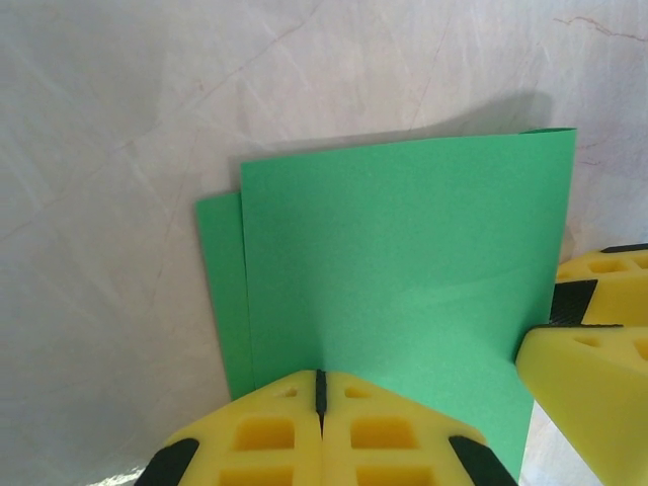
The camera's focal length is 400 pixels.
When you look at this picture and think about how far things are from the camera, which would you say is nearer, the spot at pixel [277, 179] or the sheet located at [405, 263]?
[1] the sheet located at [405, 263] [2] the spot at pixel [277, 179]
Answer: 2
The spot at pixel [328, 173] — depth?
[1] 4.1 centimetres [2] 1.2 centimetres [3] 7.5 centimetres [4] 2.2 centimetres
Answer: 3
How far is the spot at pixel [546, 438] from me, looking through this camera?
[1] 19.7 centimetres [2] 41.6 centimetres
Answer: 1
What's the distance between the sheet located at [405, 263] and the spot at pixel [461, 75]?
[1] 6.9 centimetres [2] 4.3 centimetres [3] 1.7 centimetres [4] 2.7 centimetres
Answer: 2
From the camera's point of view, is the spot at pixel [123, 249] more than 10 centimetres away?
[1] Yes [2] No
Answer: 2
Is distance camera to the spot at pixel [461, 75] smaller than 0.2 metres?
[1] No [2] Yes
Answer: 2
